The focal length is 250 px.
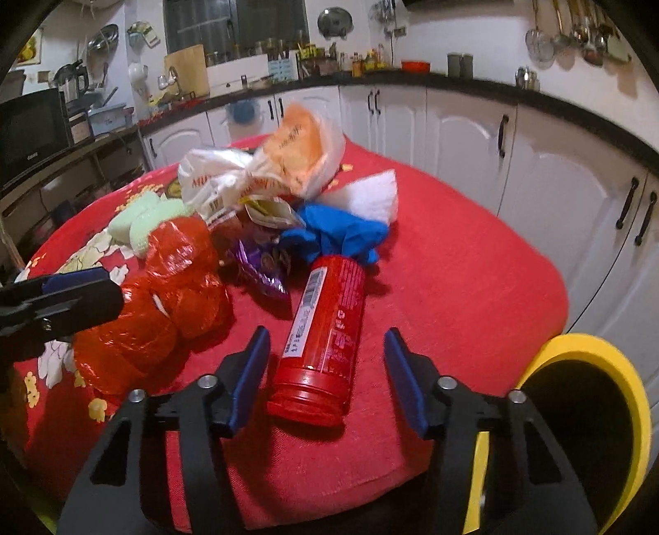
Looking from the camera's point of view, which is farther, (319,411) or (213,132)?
(213,132)

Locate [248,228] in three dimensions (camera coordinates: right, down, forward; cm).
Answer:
(-4.6, -2.4, 14.2)

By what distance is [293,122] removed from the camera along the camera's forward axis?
0.151 metres

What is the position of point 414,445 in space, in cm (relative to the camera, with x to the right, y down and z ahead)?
(4.1, 8.3, 9.4)

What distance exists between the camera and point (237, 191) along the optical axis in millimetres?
198

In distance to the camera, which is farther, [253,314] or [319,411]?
[253,314]

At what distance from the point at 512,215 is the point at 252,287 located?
2.376ft

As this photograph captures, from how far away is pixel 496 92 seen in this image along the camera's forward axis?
431 mm

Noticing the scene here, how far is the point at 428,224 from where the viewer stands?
21.0cm

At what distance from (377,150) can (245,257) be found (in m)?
1.260

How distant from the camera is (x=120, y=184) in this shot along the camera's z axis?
91.1 centimetres

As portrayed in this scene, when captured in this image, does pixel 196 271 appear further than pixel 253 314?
No

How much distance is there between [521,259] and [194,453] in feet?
0.791

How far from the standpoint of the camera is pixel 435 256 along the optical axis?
0.589ft

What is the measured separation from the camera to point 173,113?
1.054 meters

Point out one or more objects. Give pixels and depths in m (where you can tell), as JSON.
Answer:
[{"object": "purple wrapper", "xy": [260, 268], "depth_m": 0.151}, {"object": "yellow-rimmed bin", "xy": [577, 350]}, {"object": "red canister", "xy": [325, 329], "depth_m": 0.114}, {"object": "blue glove", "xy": [338, 235], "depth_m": 0.151}]

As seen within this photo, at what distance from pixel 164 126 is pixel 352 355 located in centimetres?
163.3

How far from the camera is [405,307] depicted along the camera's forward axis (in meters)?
0.149
